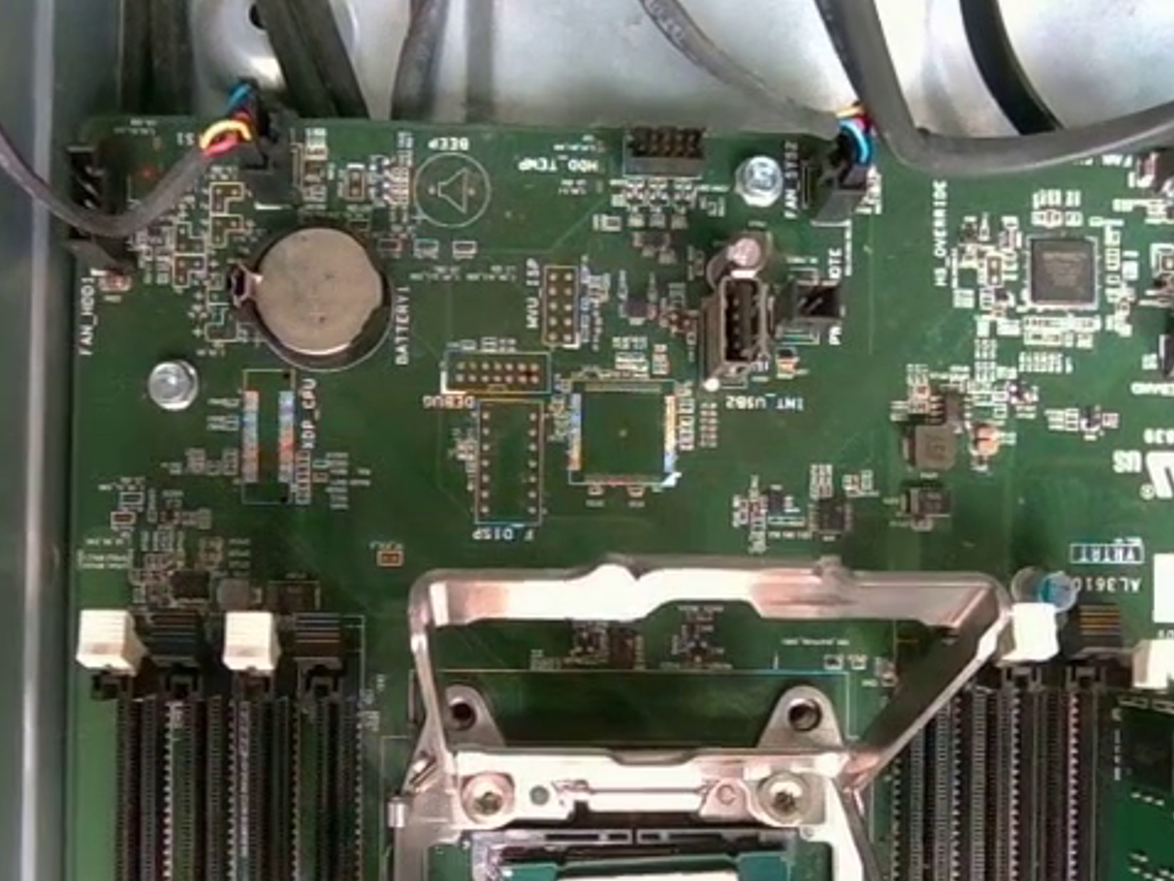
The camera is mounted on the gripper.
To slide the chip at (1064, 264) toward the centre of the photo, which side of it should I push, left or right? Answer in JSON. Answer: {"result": "right"}
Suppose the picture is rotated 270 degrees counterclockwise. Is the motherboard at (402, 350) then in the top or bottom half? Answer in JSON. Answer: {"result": "top"}
